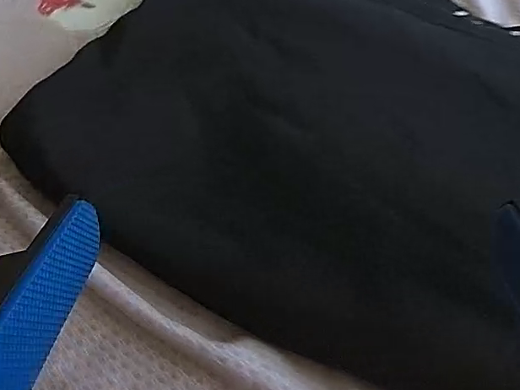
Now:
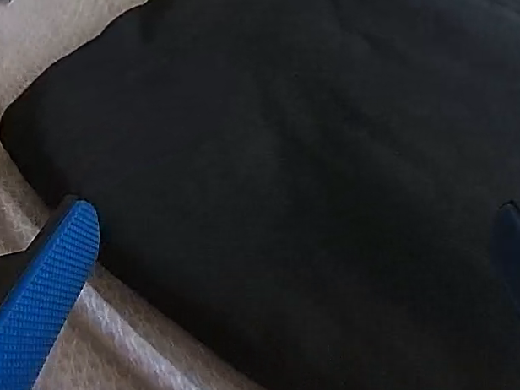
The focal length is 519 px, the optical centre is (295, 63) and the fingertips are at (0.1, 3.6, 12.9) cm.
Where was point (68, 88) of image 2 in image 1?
[50, 104]
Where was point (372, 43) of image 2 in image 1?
[294, 51]
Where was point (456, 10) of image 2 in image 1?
[350, 15]
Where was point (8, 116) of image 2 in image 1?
[4, 127]
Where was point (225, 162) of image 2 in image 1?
[195, 159]
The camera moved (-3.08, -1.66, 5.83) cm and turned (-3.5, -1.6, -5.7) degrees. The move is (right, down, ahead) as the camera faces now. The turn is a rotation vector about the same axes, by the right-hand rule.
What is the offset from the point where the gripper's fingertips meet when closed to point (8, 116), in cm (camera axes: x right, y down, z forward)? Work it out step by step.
In image 1: (4, 127)
Lens distortion: large, but it has little effect on this depth
Without the rotation = (4, 127) rotated by (3.5, 1.6, 5.7) degrees = (21, 66)
Shift in y = 66 - 116 = -50 px
Pixels from centre = 66 - 63 = 3 px
Depth = (focal length · move down - pixels from centre · move ahead) / shift = (519 · (-1.66) - 3 · 5.83) / (-50) = (-861.54 - 17.49) / (-50) = -879.03 / (-50) = 17.6 cm
Right of the camera ≈ -11.0 cm
Down from the camera ≈ 2.0 cm
Offset = (right, down, depth) - fingertips = (-11.0, 2.0, 17.6) - (0.1, 3.6, 12.9) = (-11.1, -1.6, 4.7) cm
Would closing now pinch that exact spot? no
